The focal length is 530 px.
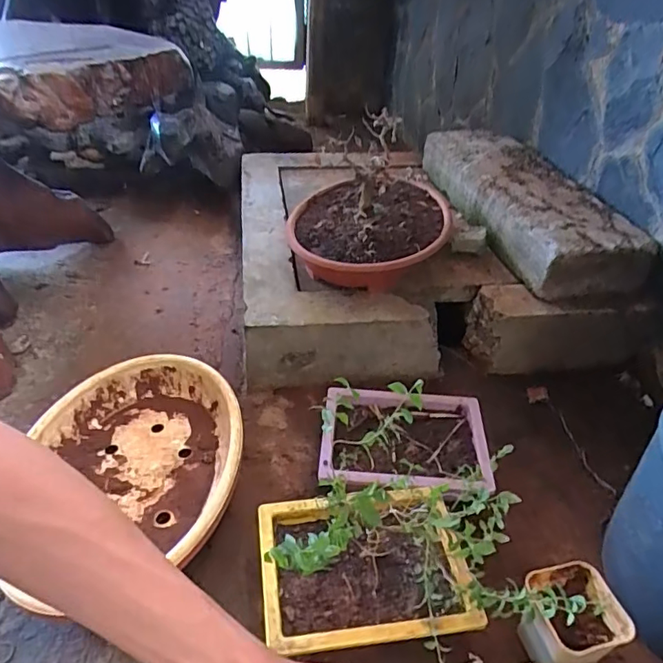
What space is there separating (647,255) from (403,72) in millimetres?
1514

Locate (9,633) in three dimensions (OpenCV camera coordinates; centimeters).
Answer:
(-35.5, 33.3, 57.9)

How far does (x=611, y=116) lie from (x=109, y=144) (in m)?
1.229

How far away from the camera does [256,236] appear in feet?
3.470

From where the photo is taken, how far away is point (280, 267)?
92.9cm

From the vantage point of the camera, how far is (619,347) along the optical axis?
91.4cm

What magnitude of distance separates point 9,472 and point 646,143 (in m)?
1.044

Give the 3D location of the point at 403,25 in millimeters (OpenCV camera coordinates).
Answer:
(277, -1177, 2021)

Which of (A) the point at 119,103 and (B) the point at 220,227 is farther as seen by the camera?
(B) the point at 220,227

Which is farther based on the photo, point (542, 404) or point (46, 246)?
point (46, 246)

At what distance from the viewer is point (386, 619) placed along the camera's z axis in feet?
1.798

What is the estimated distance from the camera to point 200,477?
28.49 inches

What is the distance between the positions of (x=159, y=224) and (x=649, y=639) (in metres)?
1.355

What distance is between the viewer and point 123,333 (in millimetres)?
1037

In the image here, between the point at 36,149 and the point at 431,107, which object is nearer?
the point at 36,149

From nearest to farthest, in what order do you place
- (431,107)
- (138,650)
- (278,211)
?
(138,650) < (278,211) < (431,107)

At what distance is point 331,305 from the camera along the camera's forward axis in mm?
860

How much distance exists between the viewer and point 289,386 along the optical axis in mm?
886

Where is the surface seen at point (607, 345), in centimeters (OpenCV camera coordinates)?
(47.7, 2.4, 90.9)

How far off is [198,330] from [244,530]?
47.2cm

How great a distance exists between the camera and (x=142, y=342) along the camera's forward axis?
3.335 feet

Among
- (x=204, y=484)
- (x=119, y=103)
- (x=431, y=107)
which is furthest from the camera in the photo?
(x=431, y=107)

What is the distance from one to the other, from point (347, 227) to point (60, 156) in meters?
0.973
